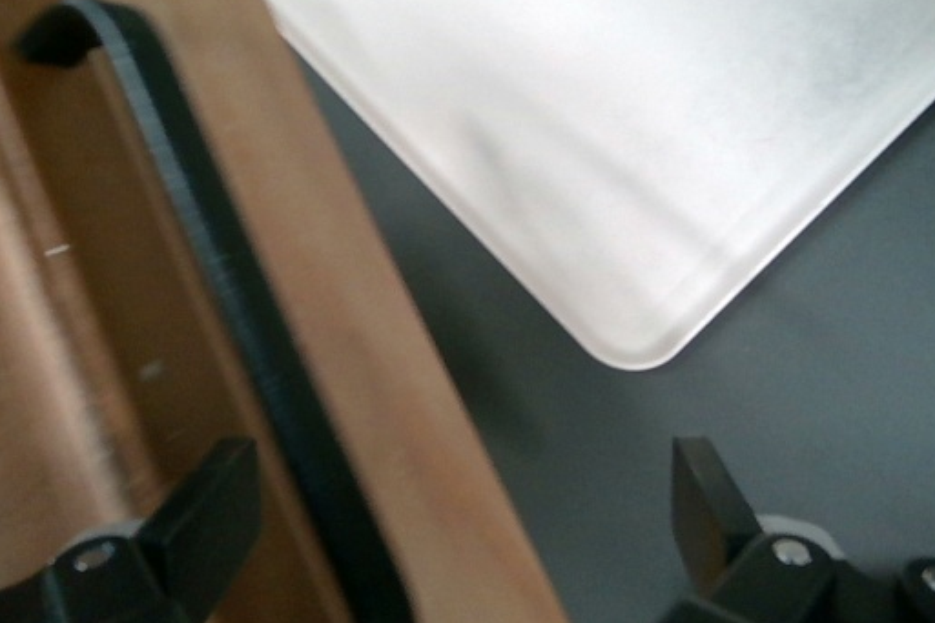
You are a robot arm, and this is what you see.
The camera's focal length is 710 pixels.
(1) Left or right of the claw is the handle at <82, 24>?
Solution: The handle at <82, 24> lies to the gripper's left.
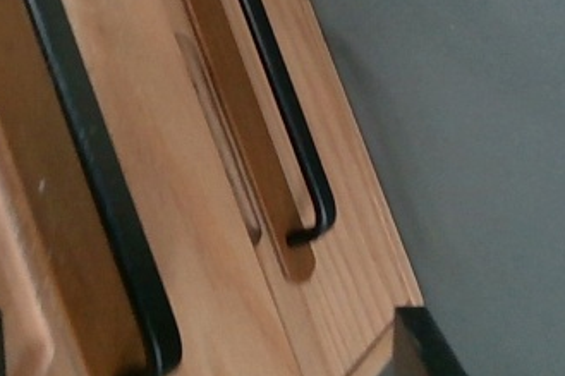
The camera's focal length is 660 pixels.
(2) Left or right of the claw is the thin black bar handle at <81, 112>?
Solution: The thin black bar handle at <81, 112> lies to the gripper's left.
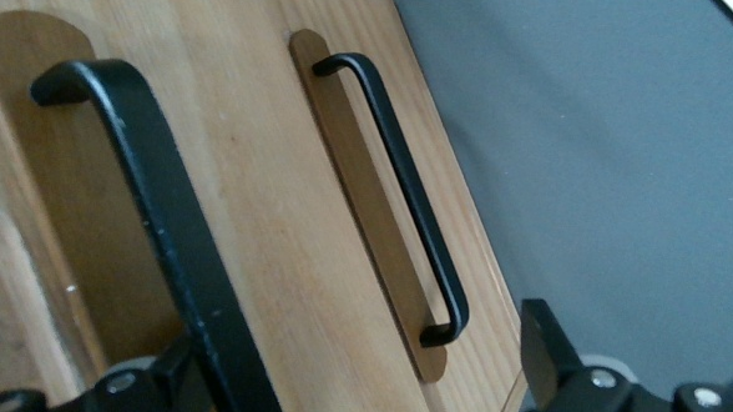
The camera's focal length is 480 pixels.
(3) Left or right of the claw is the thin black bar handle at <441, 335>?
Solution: The thin black bar handle at <441, 335> lies to the gripper's right.
